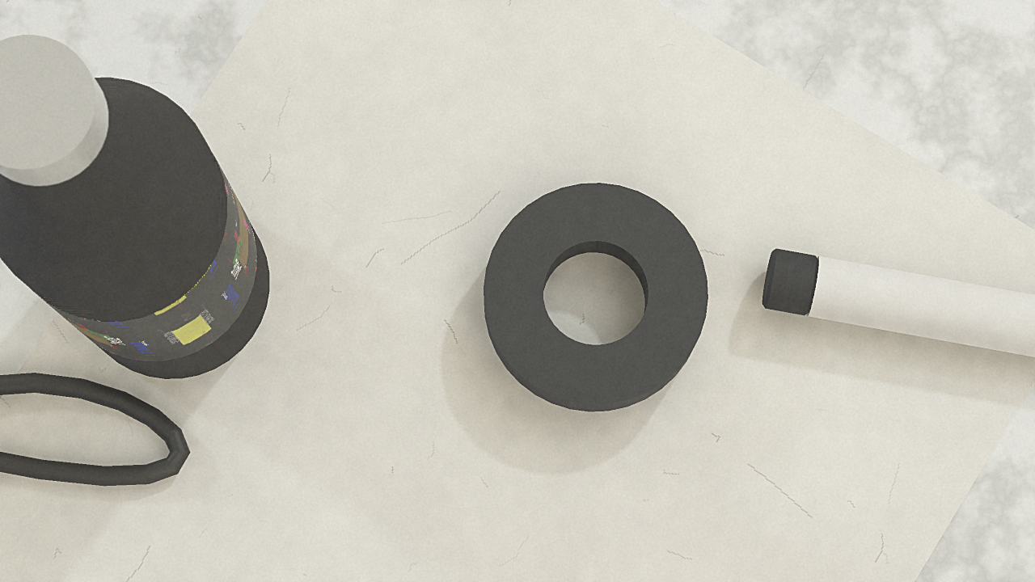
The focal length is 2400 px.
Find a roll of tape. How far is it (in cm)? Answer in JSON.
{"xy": [618, 236], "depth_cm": 73.0}
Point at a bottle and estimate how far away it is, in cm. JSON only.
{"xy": [123, 216], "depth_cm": 57.5}
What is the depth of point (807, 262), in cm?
73.1
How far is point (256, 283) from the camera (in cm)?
71.3
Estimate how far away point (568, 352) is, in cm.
72.4
